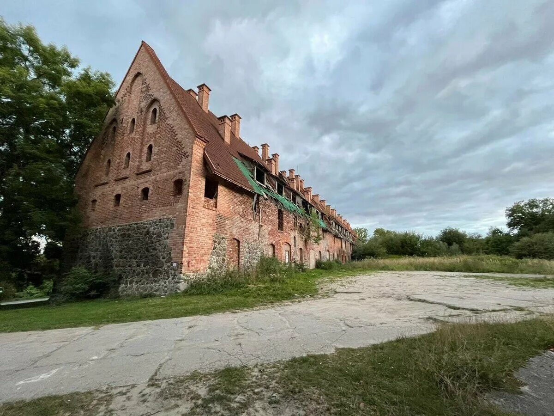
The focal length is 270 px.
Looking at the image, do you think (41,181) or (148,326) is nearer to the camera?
(148,326)

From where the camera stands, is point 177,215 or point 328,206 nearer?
point 177,215

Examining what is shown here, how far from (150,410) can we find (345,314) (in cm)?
451

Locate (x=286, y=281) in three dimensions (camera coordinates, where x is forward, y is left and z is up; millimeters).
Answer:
(12344, -462, -3403)

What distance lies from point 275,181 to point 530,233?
44.4 m

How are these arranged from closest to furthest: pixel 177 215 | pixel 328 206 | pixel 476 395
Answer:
pixel 476 395, pixel 177 215, pixel 328 206

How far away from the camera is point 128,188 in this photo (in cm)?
1402

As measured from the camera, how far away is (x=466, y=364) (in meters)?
2.89

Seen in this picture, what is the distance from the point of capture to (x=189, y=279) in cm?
1110

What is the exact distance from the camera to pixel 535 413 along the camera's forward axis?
7.68 feet

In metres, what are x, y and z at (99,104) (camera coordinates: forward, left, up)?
(16.06, 10.74, 6.27)

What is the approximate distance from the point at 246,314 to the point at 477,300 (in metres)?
6.09

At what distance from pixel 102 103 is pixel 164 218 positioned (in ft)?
32.3

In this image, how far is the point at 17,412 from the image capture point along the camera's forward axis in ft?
9.04

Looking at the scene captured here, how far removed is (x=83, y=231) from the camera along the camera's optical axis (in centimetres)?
1508

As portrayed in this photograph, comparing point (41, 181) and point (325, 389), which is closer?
point (325, 389)

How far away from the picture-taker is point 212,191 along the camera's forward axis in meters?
13.5

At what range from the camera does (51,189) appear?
13.8 m

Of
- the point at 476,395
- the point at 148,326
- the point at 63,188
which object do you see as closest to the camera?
the point at 476,395

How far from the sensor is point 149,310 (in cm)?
801

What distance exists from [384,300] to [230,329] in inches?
187

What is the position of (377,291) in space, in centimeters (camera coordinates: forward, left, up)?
(945, -358, -297)

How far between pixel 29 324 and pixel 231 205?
28.5ft
